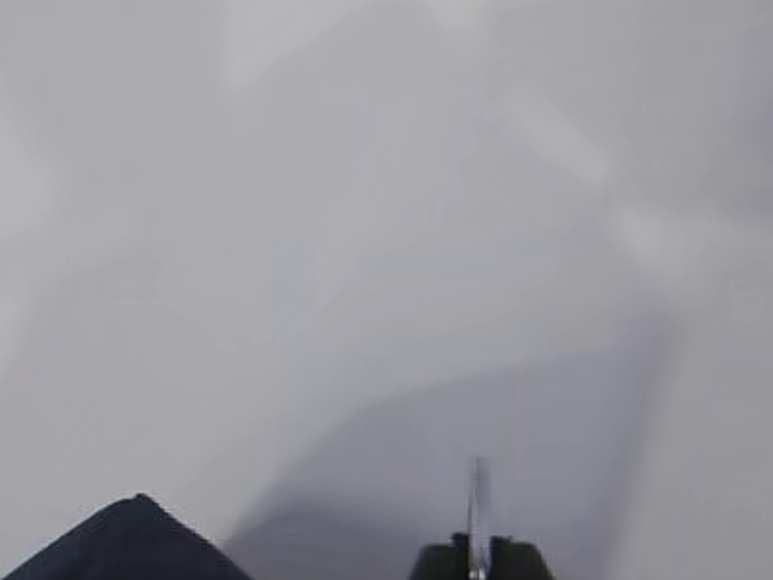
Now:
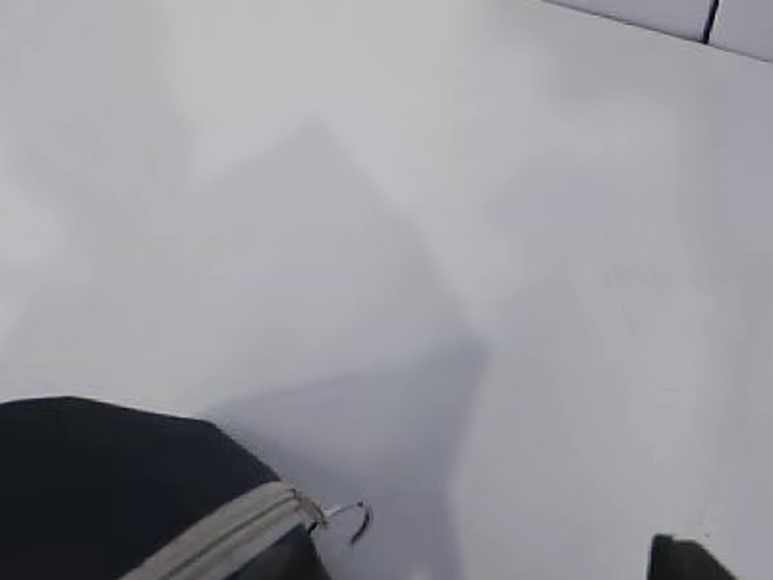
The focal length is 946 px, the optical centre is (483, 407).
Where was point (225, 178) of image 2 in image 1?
[232, 112]
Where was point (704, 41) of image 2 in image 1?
out of view
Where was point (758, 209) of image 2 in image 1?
out of view
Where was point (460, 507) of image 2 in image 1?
[594, 565]
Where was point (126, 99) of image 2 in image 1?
[102, 21]
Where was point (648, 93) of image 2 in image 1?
out of view
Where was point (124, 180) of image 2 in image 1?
[105, 131]
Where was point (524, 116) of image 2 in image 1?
out of view
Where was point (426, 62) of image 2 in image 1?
out of view
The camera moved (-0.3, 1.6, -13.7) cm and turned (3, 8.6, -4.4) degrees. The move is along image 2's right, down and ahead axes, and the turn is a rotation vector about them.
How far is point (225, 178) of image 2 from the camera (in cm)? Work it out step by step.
Match in image 1: (232, 112)
Lens distortion: small
With the camera's turn undone = (232, 112) rotated by (-3, -8.6, 4.4) degrees = (101, 128)
Disparity in x = 101 - 225 = -124 px
Pixels from centre = 101 - 483 = -382 px
Depth = (focal length × move right - pixels from centre × move ahead) / disparity = (946 × (-0.3) - (-382) × (-13.7)) / (-124) = (-283.8 - 5233.4) / (-124) = -5517.2 / (-124) = 44.5 cm
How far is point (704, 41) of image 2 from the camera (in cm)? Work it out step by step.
Match in image 1: out of view, so can't triangulate
Estimated depth ≈ 44.1 cm
